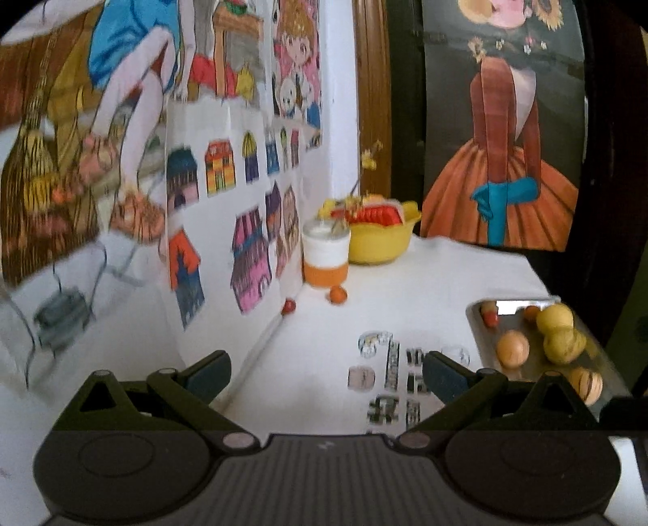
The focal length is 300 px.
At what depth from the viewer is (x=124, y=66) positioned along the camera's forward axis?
0.123 metres

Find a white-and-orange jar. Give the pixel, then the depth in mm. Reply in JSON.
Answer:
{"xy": [326, 257], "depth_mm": 497}

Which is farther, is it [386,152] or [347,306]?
[386,152]

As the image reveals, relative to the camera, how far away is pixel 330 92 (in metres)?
0.605

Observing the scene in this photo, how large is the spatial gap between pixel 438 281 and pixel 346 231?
0.663ft

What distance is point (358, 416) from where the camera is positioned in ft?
0.965

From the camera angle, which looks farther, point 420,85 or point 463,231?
point 463,231

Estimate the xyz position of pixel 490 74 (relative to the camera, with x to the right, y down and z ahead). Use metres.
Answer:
(0.502, -0.634, 0.657)

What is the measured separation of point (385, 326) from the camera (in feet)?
1.423

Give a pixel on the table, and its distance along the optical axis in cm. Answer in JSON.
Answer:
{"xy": [324, 324], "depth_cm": 44.1}

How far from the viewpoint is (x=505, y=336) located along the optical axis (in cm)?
34.5

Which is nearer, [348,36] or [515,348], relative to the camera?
[515,348]

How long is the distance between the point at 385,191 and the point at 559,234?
2.365ft

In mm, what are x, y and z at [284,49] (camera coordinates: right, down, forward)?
(-63, -343, 346)

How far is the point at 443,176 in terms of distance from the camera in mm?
855

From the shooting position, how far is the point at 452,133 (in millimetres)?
782

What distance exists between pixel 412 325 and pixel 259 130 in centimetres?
33.8

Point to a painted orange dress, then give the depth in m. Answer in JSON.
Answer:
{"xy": [455, 202], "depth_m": 0.887}

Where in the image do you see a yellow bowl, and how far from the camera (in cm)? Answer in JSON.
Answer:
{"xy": [381, 241], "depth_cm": 54.9}

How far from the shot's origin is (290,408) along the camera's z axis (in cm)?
30.6

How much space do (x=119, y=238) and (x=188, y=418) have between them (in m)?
0.148
